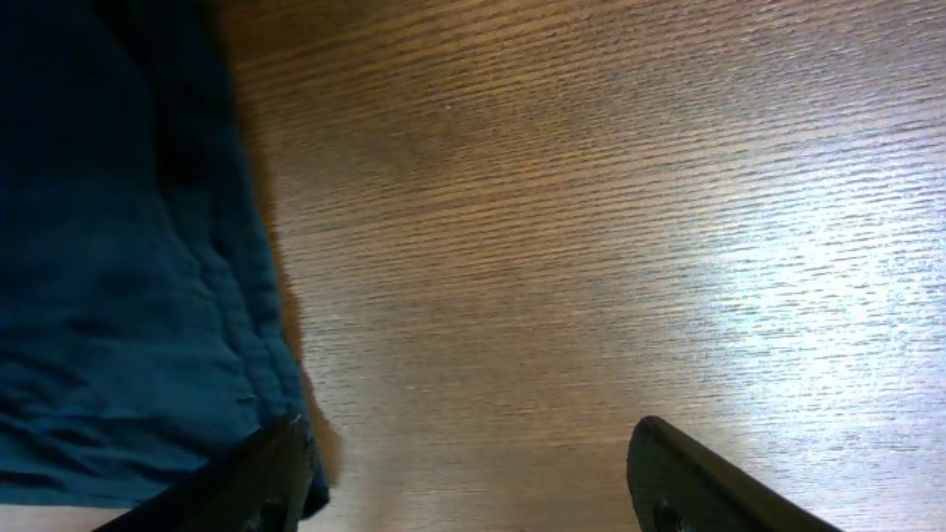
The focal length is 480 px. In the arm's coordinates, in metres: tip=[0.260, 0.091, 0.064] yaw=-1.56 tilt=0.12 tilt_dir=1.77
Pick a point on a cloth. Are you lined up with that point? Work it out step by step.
Cloth: pixel (150, 370)
Where the gripper would land: (496, 269)
Error right in the image: about -0.147 m
Error up in the image: about -0.058 m
Image right, in the arm's axes = (cos(yaw), sin(yaw)) = (cos(-1.56), sin(-1.56)) = (0.011, -1.000)
Image up, in the arm's axes = (-sin(yaw), cos(yaw)) = (1.000, 0.011)
Move = error right * image right + error up * image up = -0.147 * (0.011, -1.000) + (-0.058) * (1.000, 0.011) = (-0.060, 0.146) m
Target = tip + move = (0.260, 0.091) + (-0.060, 0.146) = (0.200, 0.237) m
Length of the move = sqrt((-0.060)^2 + 0.146^2) = 0.158 m
Lined up (within 0.02 m)? 0.158 >= 0.02, so no
